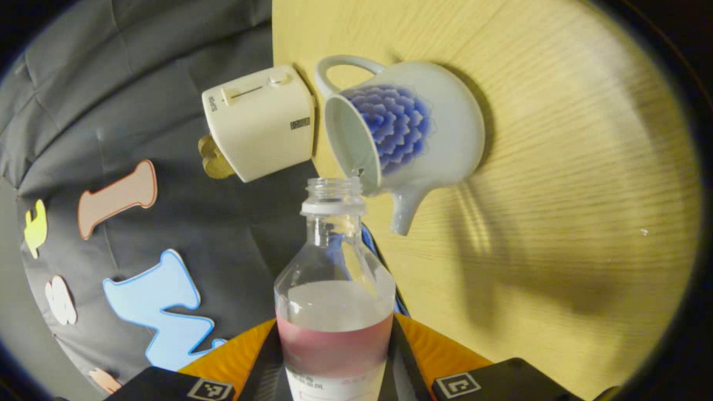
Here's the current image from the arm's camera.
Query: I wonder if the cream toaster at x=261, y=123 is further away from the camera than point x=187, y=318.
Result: No.
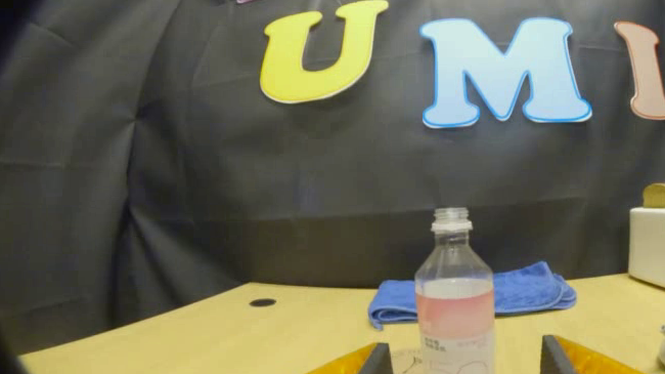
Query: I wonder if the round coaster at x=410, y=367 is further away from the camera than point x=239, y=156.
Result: No.
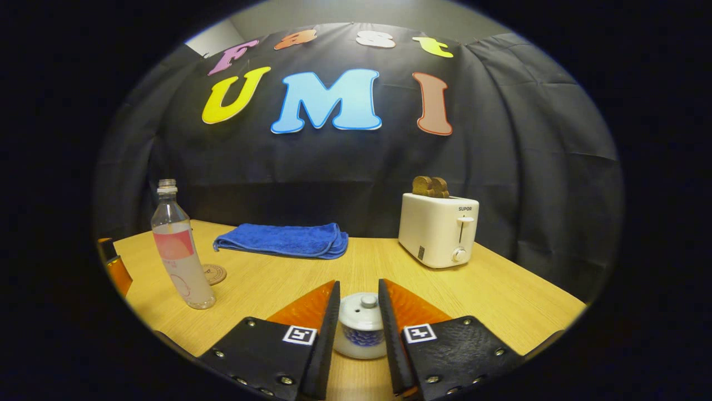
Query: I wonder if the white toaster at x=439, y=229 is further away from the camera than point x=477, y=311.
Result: Yes.
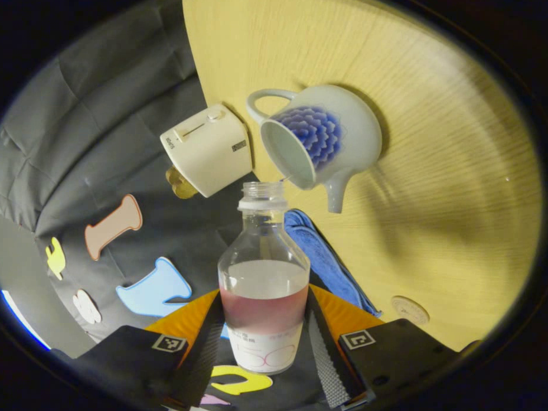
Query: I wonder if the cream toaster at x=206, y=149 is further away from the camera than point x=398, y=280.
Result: Yes.
